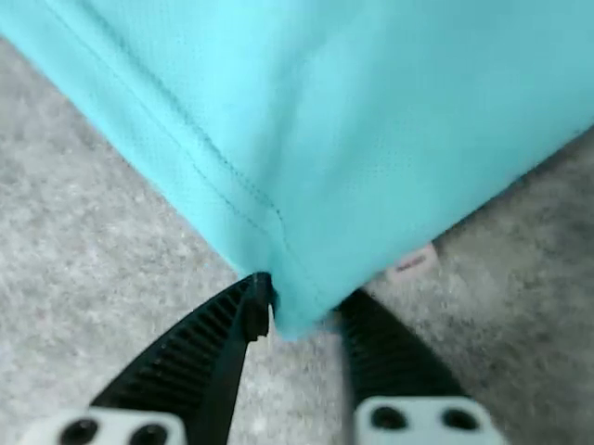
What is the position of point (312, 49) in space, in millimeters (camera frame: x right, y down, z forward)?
(7, -42, 106)

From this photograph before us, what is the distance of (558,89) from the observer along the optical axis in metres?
0.104

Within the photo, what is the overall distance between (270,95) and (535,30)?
0.066 m

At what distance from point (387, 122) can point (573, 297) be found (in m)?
0.076

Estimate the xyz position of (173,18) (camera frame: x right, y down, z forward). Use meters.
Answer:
(-0.028, -0.050, 0.105)

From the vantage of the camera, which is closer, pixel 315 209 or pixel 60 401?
pixel 315 209

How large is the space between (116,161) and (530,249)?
0.389 ft

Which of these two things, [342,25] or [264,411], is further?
[264,411]

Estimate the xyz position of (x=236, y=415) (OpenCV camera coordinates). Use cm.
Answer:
(-1.7, 6.7, 14.2)

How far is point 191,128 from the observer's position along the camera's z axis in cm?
11.4

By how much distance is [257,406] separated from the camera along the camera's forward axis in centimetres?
14.0

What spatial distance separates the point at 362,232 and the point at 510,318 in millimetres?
53

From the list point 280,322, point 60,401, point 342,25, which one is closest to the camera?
point 342,25

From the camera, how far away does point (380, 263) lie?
121 mm

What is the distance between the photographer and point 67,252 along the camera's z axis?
12.8 cm

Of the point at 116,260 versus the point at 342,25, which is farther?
the point at 116,260

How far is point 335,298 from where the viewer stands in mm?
122

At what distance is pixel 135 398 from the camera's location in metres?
0.081

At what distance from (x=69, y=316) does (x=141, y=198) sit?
0.049 meters

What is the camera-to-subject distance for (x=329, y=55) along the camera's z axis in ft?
0.349

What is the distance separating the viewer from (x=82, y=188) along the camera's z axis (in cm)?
12.1

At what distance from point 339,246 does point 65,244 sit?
8.1 cm

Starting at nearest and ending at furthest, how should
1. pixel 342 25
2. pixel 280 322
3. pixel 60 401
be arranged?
pixel 342 25
pixel 280 322
pixel 60 401
